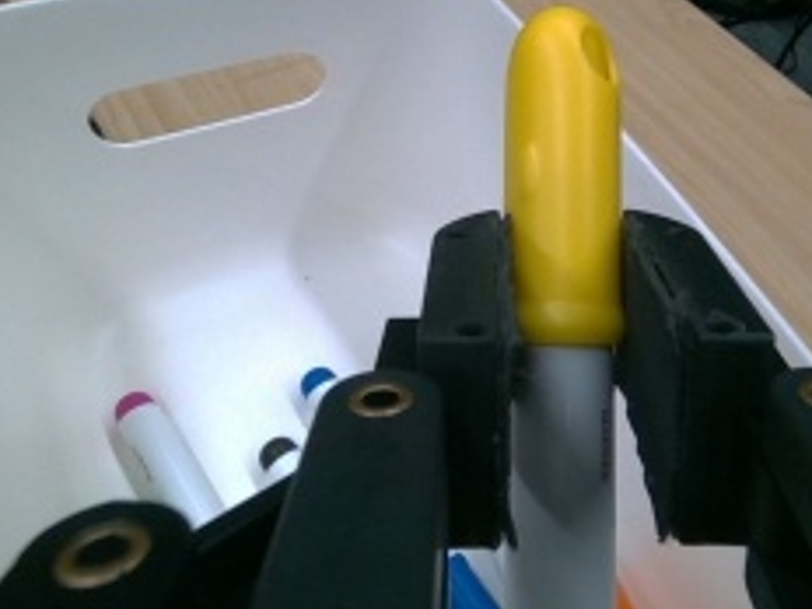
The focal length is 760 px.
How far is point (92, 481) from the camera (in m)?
0.267
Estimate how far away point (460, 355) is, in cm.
7.3
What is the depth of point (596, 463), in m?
0.096
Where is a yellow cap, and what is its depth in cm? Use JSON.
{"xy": [565, 176], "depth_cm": 10.4}
